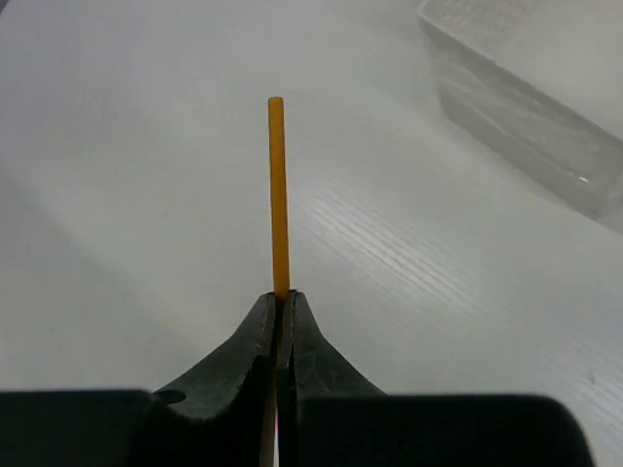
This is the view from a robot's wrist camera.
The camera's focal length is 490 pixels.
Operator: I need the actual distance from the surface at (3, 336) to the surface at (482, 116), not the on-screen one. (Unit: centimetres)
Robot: About 42.6 centimetres, straight-line.
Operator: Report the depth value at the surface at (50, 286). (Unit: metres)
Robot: Roughly 0.413 metres.
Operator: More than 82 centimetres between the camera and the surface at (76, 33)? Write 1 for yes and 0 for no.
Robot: 0
